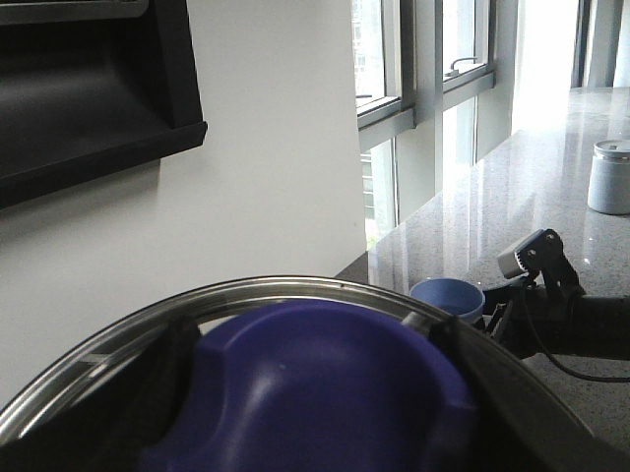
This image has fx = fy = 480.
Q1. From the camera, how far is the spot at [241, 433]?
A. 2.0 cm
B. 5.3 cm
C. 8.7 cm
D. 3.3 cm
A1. C

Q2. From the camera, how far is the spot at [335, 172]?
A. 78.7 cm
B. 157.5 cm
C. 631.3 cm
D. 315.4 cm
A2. A

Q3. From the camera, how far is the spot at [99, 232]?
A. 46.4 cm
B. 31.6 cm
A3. A

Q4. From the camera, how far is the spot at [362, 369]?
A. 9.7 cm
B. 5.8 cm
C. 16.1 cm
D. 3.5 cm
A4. A

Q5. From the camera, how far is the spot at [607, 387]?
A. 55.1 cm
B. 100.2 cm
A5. A

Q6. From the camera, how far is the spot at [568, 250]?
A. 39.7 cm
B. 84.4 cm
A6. B

